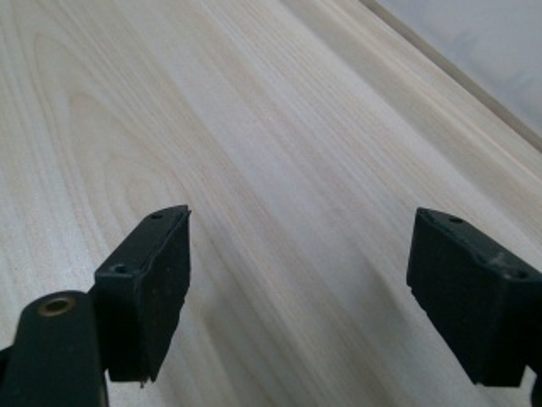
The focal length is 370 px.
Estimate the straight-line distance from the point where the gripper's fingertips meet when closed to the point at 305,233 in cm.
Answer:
1.7

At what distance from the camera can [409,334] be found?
0.115 meters

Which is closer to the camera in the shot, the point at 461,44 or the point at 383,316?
the point at 383,316

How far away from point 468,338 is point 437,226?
0.025 meters

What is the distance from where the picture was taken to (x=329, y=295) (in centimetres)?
12.0

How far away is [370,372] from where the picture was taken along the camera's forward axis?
4.35 inches

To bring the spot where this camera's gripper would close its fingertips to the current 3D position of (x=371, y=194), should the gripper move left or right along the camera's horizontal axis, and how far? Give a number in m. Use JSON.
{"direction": "right", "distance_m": 0.030}

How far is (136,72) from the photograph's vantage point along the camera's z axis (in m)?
0.158

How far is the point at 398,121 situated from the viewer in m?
0.147

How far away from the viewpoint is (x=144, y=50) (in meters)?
0.163

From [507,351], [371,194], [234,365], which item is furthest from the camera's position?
[371,194]

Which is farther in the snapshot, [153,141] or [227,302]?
[153,141]

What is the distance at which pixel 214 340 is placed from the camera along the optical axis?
114mm

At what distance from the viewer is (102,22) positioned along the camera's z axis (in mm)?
170

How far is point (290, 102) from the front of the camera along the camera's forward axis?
0.151 meters

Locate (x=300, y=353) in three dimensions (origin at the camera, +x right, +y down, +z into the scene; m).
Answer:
(0.009, 0.046, 0.113)

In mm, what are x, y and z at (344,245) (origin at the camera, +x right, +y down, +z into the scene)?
(25, 14, 127)

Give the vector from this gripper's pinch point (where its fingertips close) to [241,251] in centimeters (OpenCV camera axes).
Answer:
(-1.7, 0.8, 1.3)

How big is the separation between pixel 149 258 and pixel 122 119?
0.319 ft

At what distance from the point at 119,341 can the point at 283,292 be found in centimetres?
6.4

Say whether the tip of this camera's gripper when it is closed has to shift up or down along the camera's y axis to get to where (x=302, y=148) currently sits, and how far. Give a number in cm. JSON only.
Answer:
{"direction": "up", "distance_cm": 3.0}

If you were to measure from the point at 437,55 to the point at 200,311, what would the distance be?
14.1 centimetres

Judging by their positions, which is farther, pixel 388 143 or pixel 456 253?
pixel 388 143

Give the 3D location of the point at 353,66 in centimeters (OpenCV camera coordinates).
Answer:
(3.5, -5.8, 15.8)

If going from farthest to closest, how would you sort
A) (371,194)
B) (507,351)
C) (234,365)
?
(371,194) → (234,365) → (507,351)

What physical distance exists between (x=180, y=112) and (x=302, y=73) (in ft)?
0.177

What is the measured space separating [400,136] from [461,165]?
0.025 metres
